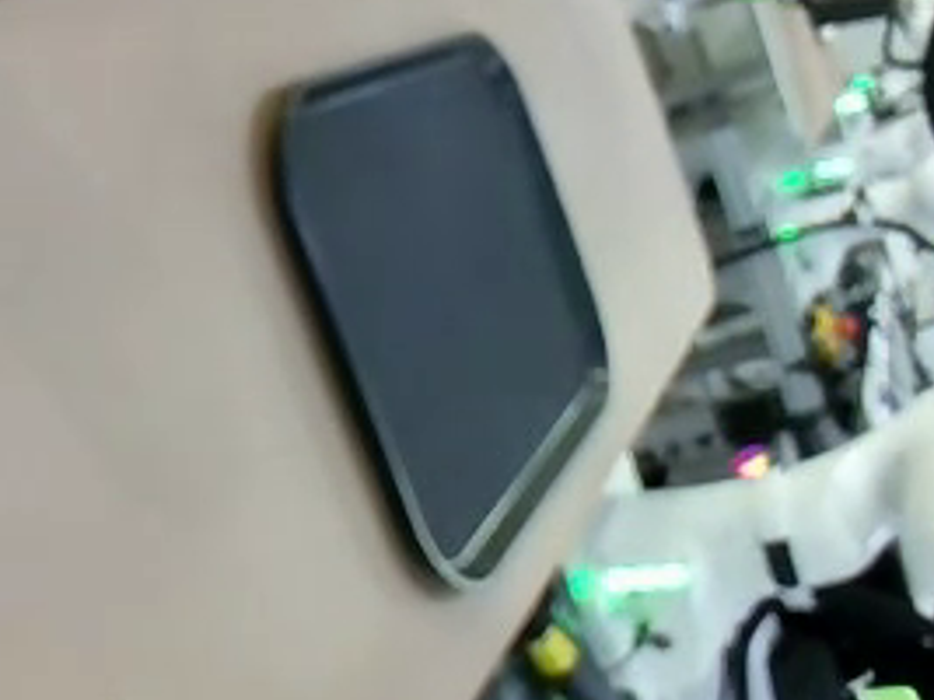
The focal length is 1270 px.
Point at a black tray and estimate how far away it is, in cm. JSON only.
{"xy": [435, 250], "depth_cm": 69.4}
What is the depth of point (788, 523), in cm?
108.2
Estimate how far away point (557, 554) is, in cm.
74.0
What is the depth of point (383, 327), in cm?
62.1
